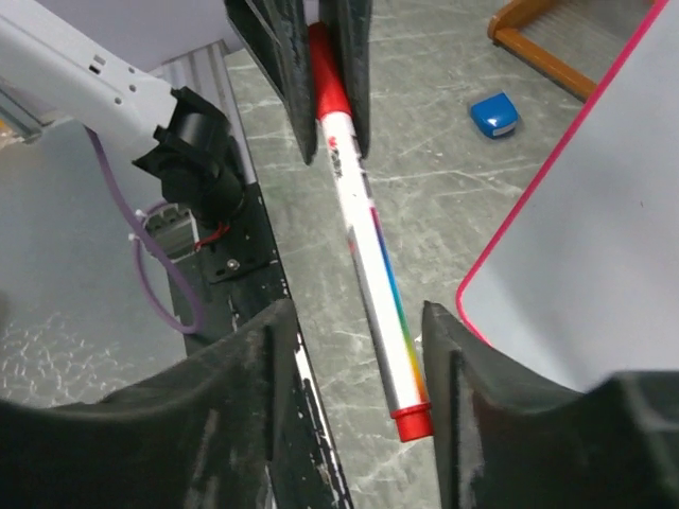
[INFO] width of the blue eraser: 1.9 inches
